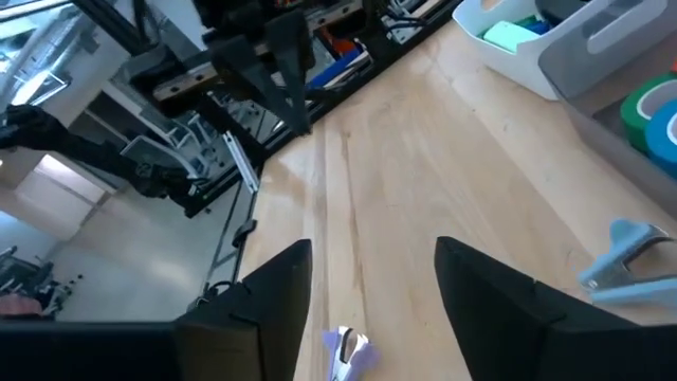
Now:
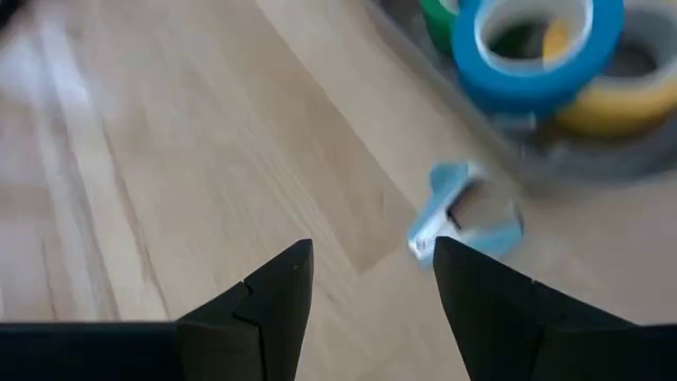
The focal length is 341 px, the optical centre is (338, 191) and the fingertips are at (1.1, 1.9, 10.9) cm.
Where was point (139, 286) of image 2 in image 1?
[348, 289]
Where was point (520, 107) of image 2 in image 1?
out of view
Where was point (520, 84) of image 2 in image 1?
out of view
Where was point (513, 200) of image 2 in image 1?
out of view
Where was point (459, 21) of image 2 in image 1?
[653, 123]
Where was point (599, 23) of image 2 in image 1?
out of view
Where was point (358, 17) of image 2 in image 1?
[565, 132]
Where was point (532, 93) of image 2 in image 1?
out of view
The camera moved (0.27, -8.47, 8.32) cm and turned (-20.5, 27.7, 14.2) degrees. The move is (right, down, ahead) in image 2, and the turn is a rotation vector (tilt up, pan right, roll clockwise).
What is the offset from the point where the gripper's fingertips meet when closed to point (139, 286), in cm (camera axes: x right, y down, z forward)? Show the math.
In image 1: (348, 289)
Lens distortion: small
With the camera's turn undone = (348, 289) rotated by (20.5, -27.7, -14.2) degrees = (185, 183)
Disparity in y = 183 - 286 = -103 px
Pixels from centre = 183 - 191 = -8 px
Depth = (focal length · move down - pixels from centre · move ahead) / disparity = (341 · (-8.47) - (-8) · 8.32) / (-103) = (-2888.27 - (-66.56)) / (-103) = -2821.71 / (-103) = 27.4 cm
Right of the camera ≈ -16.2 cm
Down from the camera ≈ 7.7 cm
Offset = (right, down, depth) - fingertips = (-16.2, 7.7, 27.4) - (1.1, 1.9, 10.9) = (-17.3, 5.8, 16.5) cm
Between the fingers? no
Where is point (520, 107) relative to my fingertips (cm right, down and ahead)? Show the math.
In image 1: out of view, so can't triangulate
Depth ≈ 14.3 cm
Right of the camera = (x - centre x) · depth / focal length = (520 - 338) · 14.3 / 341 = 7.6 cm
Down from the camera = (y - centre y) · depth / focal length = (107 - 191) · 14.3 / 341 = -3.5 cm
Offset = (right, down, depth) - fingertips = (7.6, -3.5, 14.3) - (1.1, 1.9, 10.9) = (6.5, -5.4, 3.4) cm
Between the fingers? no
